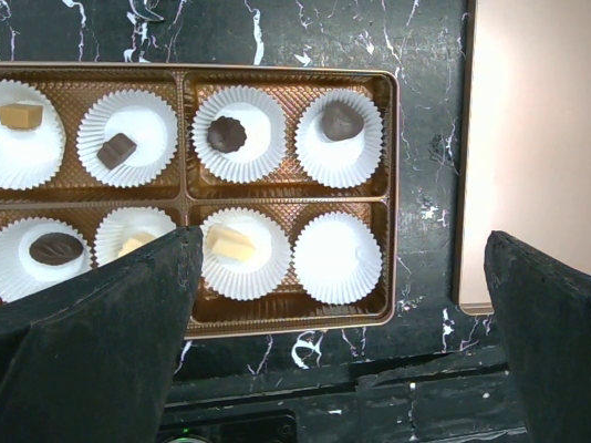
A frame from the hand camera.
Q: With the camera held level facing north, which way from centre lies the tan chunk at (20,115), east or west?
A: West
Q: Starting your eye at the chocolate at (342,122) in the image and moving it to the tan chunk at (20,115), does your gaze move left or right?
A: Left
